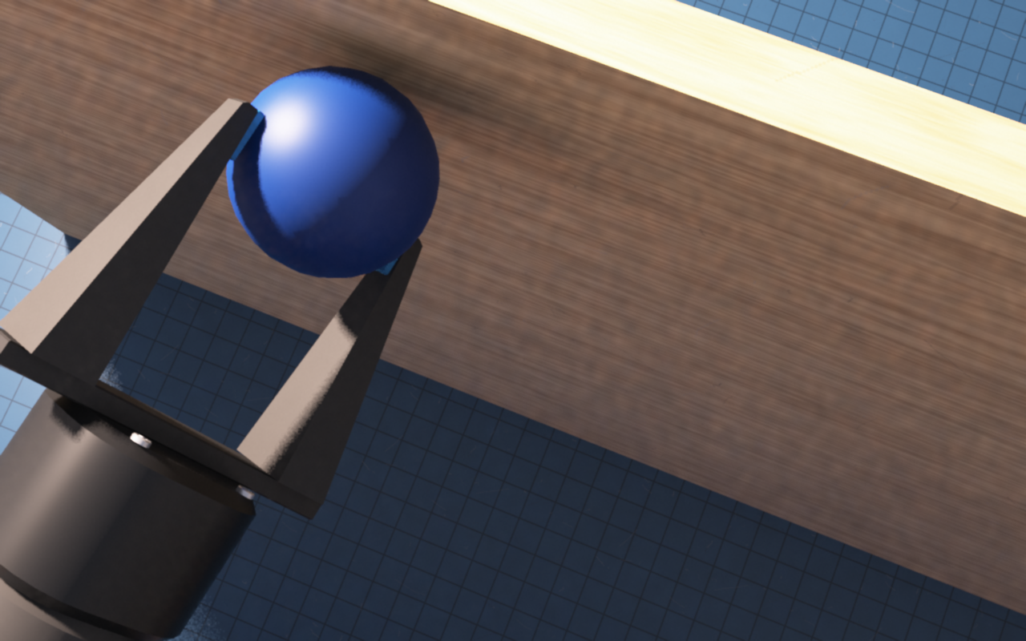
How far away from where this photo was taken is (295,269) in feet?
1.035

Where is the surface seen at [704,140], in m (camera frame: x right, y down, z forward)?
(0.046, -0.044, 0.286)

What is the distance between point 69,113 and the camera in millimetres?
562

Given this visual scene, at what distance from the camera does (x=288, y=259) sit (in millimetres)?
308

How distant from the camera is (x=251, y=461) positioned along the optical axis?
0.330 metres

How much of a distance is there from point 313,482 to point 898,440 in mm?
309

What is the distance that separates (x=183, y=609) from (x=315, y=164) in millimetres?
116

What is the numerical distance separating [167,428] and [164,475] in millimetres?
22

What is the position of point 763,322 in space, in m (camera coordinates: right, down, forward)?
(0.091, 0.001, 0.429)

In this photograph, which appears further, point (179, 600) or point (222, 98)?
point (222, 98)

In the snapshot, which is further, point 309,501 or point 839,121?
point 309,501

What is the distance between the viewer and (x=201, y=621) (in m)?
1.060

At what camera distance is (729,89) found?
0.867 ft

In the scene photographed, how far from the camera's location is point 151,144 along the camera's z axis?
0.556 m

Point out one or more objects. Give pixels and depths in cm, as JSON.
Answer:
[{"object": "ball", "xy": [335, 173], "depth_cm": 29.2}]

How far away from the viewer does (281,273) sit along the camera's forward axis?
80.7 centimetres

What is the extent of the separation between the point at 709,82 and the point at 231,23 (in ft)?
0.494

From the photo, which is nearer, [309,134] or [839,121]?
[839,121]
